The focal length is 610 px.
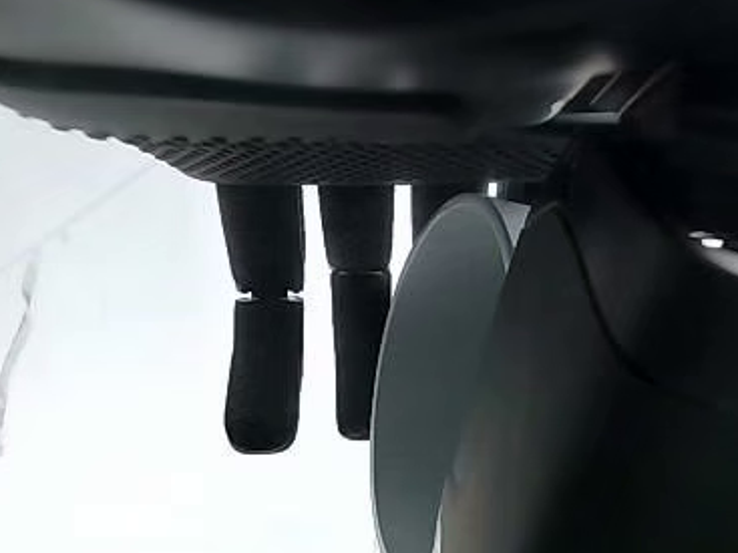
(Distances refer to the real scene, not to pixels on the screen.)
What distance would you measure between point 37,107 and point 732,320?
0.073m

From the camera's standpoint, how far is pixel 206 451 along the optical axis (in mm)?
738

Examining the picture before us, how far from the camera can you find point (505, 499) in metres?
0.067

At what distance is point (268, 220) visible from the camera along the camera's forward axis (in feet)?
0.462

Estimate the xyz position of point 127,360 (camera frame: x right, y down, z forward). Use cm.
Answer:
(-28.6, 10.1, 75.8)

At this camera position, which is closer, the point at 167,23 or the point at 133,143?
the point at 167,23

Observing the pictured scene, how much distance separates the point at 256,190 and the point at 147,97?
68 millimetres

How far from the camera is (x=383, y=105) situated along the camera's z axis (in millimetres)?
62

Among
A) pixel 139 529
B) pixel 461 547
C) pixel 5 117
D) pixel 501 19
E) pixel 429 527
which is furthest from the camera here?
pixel 5 117

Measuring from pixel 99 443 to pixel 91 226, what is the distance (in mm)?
276

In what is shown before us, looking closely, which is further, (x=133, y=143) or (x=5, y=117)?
(x=5, y=117)

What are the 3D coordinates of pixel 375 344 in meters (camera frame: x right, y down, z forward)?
(0.002, 0.019, 0.168)

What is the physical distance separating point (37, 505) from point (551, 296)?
0.740 meters

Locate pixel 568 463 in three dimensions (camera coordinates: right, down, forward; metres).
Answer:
(0.020, 0.019, 0.059)

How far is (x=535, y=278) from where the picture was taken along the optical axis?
0.065 meters

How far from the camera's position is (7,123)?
2.756ft

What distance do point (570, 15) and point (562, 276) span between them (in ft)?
0.081

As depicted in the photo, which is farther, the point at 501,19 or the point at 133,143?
the point at 133,143

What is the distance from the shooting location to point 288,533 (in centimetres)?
72.1

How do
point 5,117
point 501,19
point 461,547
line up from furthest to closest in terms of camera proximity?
point 5,117 > point 461,547 > point 501,19

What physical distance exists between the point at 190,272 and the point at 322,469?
30.7cm

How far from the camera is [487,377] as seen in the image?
0.237 feet

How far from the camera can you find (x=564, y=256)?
61mm
